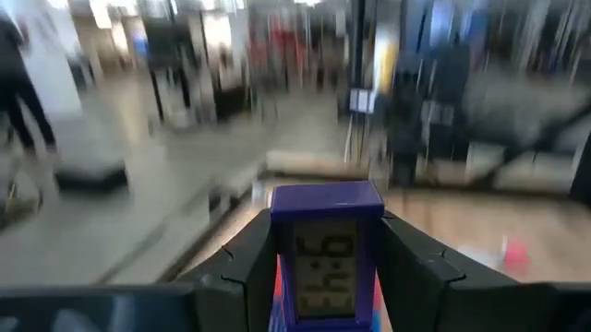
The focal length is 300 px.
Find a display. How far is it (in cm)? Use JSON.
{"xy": [325, 240], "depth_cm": 9.4}
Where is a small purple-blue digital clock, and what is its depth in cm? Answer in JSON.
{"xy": [327, 215], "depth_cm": 9.0}
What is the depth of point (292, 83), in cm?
408.8
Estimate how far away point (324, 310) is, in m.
0.105
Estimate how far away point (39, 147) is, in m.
3.199
